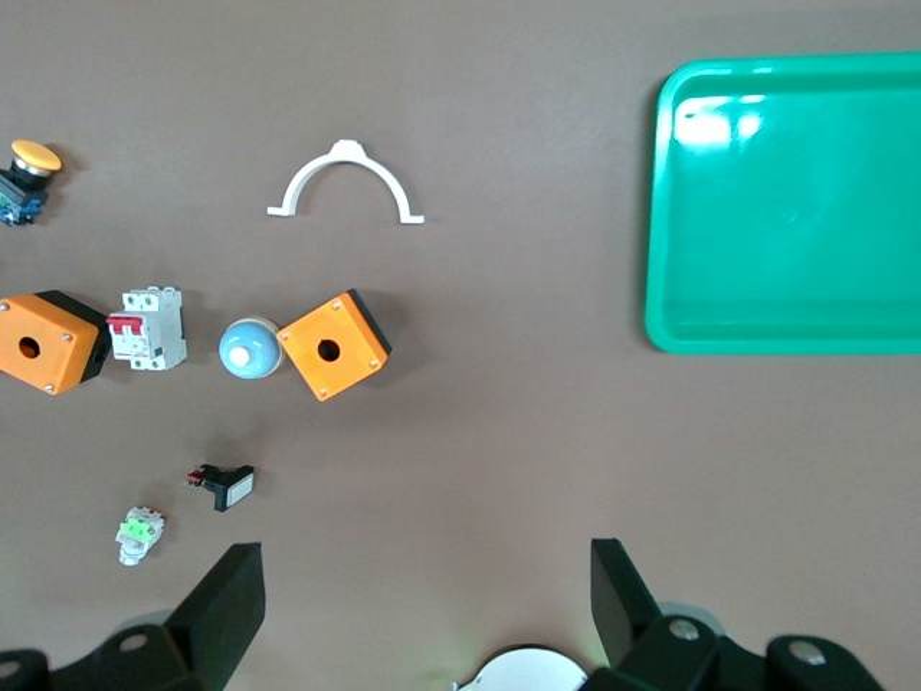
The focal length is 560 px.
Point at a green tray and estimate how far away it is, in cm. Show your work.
Location: (785, 233)
Edge pixels: (783, 58), (783, 353)
Size in the image = 353 − 58 = 295 px
Actual size ≈ 26.2 cm
Depth = focal length × actual size / size in the image = 560 × 26.2 / 295 = 49.7 cm
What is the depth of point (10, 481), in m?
0.642
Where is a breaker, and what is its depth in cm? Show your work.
Location: (148, 339)
Edge pixels: (142, 289), (150, 369)
Size in the image = √((150 − 142)² + (369 − 289)²) = 80 px
Actual size ≈ 7.8 cm
Depth = focal length × actual size / size in the image = 560 × 7.8 / 80 = 54.6 cm
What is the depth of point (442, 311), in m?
0.566
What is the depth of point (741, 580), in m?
0.624
